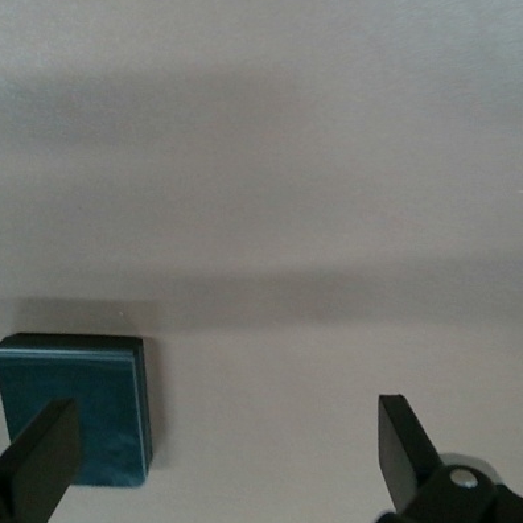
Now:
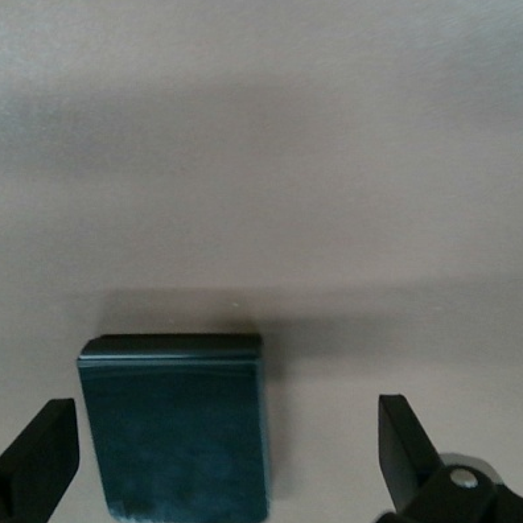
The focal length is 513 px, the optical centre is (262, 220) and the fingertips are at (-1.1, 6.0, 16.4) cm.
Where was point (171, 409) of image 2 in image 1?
[67, 393]
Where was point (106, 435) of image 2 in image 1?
[15, 412]
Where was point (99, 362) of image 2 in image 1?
[11, 354]
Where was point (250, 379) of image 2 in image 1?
[129, 371]
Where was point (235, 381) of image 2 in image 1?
[117, 372]
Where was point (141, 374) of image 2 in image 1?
[44, 365]
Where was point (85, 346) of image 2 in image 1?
[1, 341]
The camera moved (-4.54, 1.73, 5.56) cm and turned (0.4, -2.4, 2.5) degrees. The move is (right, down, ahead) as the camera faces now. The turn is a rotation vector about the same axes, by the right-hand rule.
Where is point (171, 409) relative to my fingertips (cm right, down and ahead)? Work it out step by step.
Same point in image 1: (67, 393)
Lens distortion: small
With the camera's turn undone = (67, 393) rotated by (-0.4, 2.4, -2.5) degrees = (98, 402)
Shift in x = 98 - 171 = -73 px
Pixels from centre = 98 - 262 = -164 px
Depth = (focal length * move right - pixels from centre * move ahead) / shift = (513 * (-4.54) - (-164) * 5.56) / (-73) = (-2329.02 - (-911.84)) / (-73) = -1417.18 / (-73) = 19.4 cm
Right of the camera = (x - centre x) * depth / focal length = (171 - 262) * 19.4 / 513 = -3.4 cm
Down from the camera = (y - centre y) * depth / focal length = (409 - 220) * 19.4 / 513 = 7.1 cm
Offset = (right, down, depth) - fingertips = (-3.4, 7.1, 19.4) - (-1.1, 6.0, 16.4) = (-2.3, 1.1, 3.0) cm
Would closing now pinch that exact spot? no
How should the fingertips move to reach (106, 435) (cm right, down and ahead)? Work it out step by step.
Same point in image 1: (15, 412)
Lens distortion: small
With the camera's turn undone = (15, 412) rotated by (-0.4, 2.4, -2.5) degrees = (49, 422)
Shift in x = 49 - 106 = -57 px
Pixels from centre = 49 - 262 = -213 px
Depth = (focal length * move right - pixels from centre * move ahead) / shift = (513 * (-4.54) - (-213) * 5.56) / (-57) = (-2329.02 - (-1184.28)) / (-57) = -1144.74 / (-57) = 20.1 cm
Right of the camera = (x - centre x) * depth / focal length = (106 - 262) * 20.1 / 513 = -6.1 cm
Down from the camera = (y - centre y) * depth / focal length = (435 - 220) * 20.1 / 513 = 8.4 cm
Offset = (right, down, depth) - fingertips = (-6.1, 8.4, 20.1) - (-1.1, 6.0, 16.4) = (-5.0, 2.4, 3.7) cm
Would closing now pinch that exact spot? no
